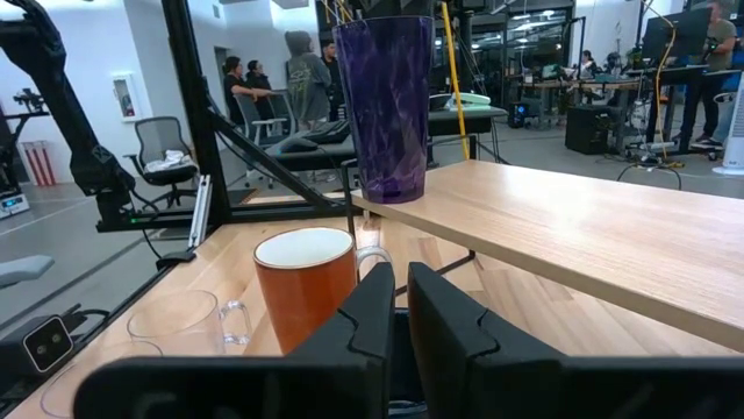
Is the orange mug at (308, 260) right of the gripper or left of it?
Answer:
Left
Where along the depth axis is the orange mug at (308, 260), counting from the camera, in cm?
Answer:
Approx. 33.1 centimeters
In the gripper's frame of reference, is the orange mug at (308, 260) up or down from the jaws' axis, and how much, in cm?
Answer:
Down by 10.1 centimeters
